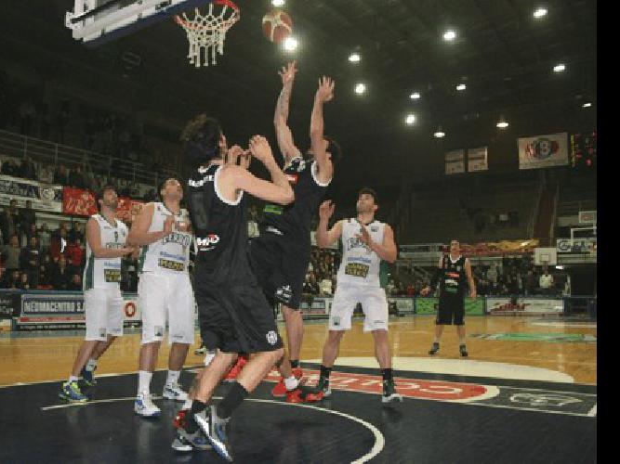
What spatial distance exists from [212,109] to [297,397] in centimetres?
2245

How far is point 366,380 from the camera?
7752 mm

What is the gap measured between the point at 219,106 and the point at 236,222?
23.5 m

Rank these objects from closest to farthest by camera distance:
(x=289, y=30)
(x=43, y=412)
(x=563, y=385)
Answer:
(x=43, y=412) < (x=563, y=385) < (x=289, y=30)

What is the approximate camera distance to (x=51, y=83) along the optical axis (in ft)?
77.5

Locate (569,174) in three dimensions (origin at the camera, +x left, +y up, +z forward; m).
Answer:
(-14.36, 3.25, 36.88)

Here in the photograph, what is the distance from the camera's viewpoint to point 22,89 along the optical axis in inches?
888

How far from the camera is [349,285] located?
6.85 metres

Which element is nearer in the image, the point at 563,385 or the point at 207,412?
the point at 207,412

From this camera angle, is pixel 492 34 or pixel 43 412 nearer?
pixel 43 412

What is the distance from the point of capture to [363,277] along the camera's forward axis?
6.88m

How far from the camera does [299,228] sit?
256 inches

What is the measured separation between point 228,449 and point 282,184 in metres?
1.81

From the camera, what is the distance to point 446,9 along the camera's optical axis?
21564mm

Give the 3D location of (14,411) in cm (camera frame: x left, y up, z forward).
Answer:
(262, -161, 526)

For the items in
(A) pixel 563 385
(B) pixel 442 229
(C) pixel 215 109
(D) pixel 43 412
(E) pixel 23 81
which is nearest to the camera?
(D) pixel 43 412

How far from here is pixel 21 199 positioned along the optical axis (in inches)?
691

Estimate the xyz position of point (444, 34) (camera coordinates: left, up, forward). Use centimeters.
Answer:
(-477, 705, 2300)

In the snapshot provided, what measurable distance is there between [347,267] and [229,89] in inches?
804

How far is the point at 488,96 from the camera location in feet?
102

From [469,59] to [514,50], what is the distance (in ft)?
5.48

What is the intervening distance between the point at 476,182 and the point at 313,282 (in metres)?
17.4
